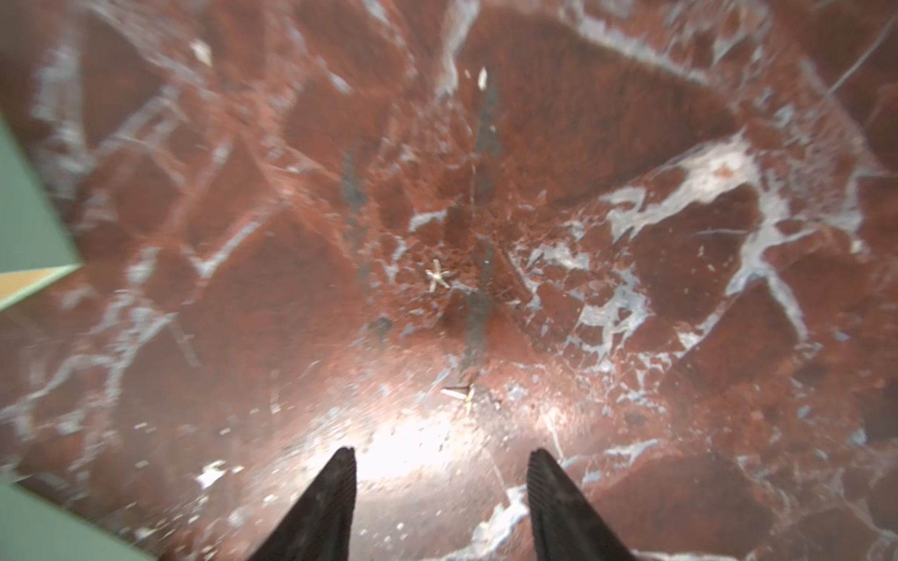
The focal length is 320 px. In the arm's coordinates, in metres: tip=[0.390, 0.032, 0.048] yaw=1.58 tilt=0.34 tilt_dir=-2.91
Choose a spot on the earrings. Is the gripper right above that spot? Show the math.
Earrings: at (439, 280)
Spot straight below the gripper: (447, 399)
Gap right in the image ≈ -0.004 m
Gap up in the image ≈ 0.047 m
Image right, in the arm's axes = (cos(yaw), sin(yaw)) = (cos(1.58), sin(1.58)) = (-0.009, 1.000)
Image up, in the arm's axes = (-sin(yaw), cos(yaw)) = (-1.000, -0.009)
Move = gap right × image right + gap up × image up = -0.004 × (-0.009, 1.000) + 0.047 × (-1.000, -0.009) = (-0.047, -0.004) m
New position = tip + move = (0.390, 0.032) + (-0.047, -0.004) = (0.343, 0.028) m
Length of the move = √((-0.047)² + (-0.004)²) = 0.047 m
Lined up (within 0.02 m)? 0.047 ≥ 0.02, so no
